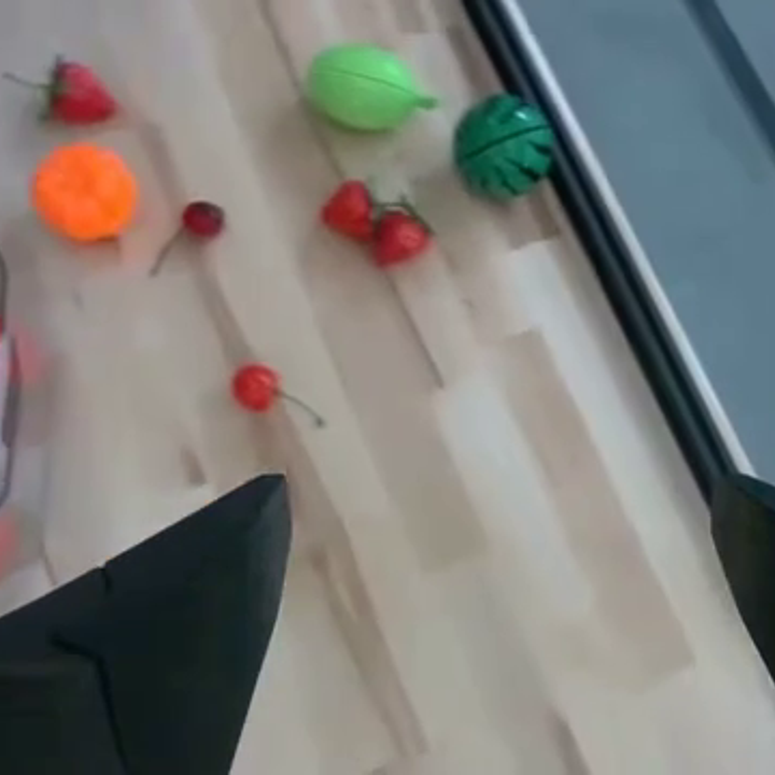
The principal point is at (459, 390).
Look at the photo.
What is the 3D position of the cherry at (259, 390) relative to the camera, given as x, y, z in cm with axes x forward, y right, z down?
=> (38.4, -10.7, 0.3)
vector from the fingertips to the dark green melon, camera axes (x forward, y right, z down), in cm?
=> (30.7, 1.9, -16.5)
